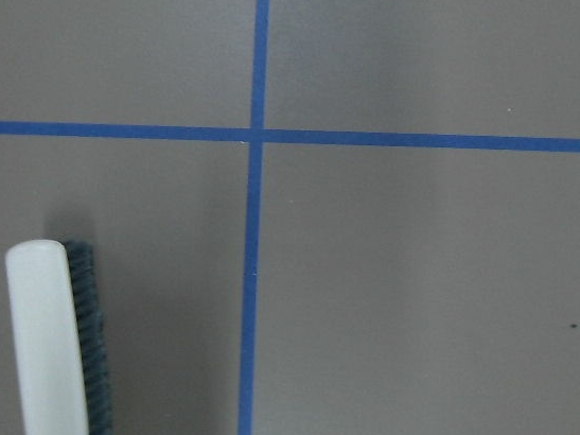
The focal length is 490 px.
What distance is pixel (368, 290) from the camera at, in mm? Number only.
353
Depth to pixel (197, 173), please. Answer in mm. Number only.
363
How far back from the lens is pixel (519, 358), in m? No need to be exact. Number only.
0.35
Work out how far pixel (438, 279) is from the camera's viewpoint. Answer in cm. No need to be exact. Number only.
35
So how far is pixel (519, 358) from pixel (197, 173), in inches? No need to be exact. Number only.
10
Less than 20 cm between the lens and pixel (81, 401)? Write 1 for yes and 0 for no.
0
